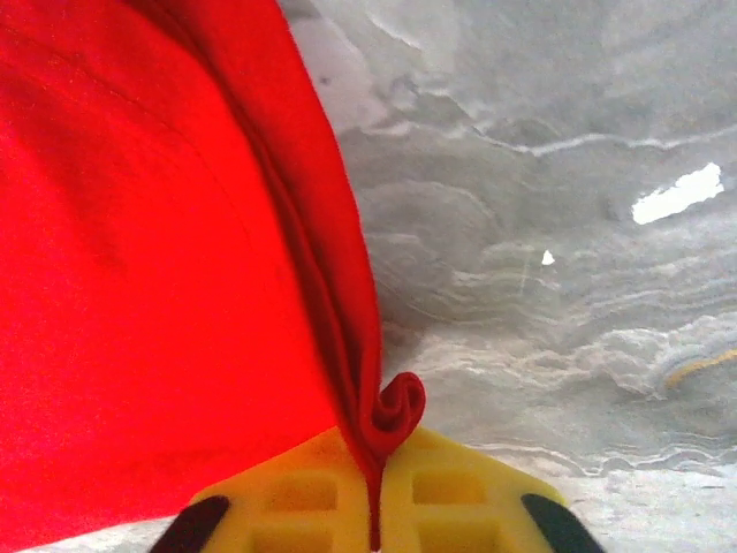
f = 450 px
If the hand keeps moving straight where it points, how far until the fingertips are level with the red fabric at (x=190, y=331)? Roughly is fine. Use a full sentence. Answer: The approach-axis offset between the TCP and the red fabric at (x=190, y=331) is 3 cm.
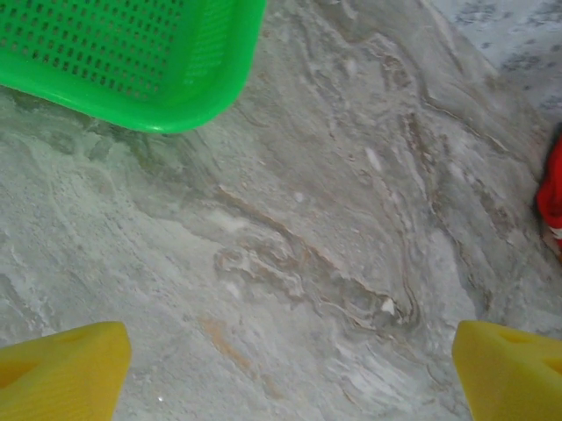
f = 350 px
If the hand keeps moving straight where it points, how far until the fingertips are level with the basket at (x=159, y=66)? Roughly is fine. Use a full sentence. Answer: The approach-axis offset between the TCP and the basket at (x=159, y=66) is 25 cm.
